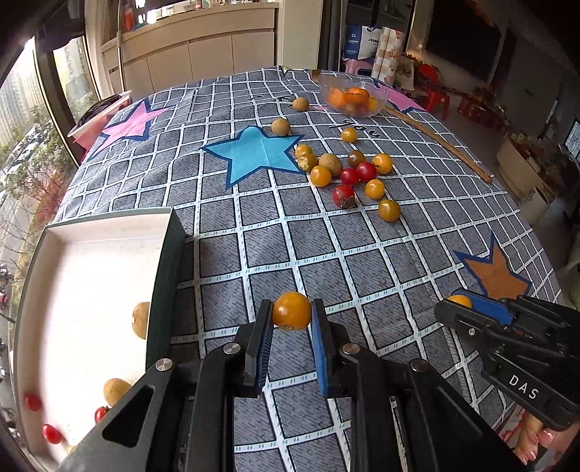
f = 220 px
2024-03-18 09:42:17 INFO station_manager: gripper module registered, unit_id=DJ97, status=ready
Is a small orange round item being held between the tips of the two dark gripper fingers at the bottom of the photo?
Yes, it is.
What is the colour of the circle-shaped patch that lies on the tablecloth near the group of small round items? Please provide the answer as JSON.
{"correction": "The patch is star-shaped rather than circular.", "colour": "blue"}
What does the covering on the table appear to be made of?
The covering appears to be made of woven fabric.
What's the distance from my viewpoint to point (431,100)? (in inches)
60.3 inches
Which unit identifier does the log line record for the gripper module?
The log line records the unit identifier DJ97.
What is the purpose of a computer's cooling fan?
A cooling fan moves air through the computer to carry heat away from its components.
